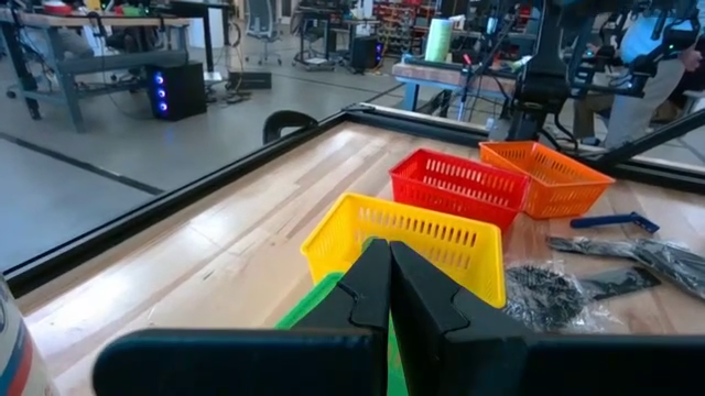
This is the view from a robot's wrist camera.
The distance from the camera to pixel column 672, row 174 is 62.7 cm.
Pixel column 74, row 142 is farther from the camera than pixel column 141, row 207 by 231.2 cm.
Pixel column 669, row 179 and pixel column 30, row 223 differ in depth, and the closer of them is pixel column 669, row 179.
From the viewpoint of this photo, pixel column 484, row 161 is 54.9 cm away.
The distance from the camera to pixel column 382, row 276 is 8.0 cm.
Pixel column 382, row 276 lies at a distance from pixel column 74, row 142 of about 342.7 cm.
The segment joining pixel column 141, row 207 and pixel column 30, row 223 has a length of 195.5 cm.
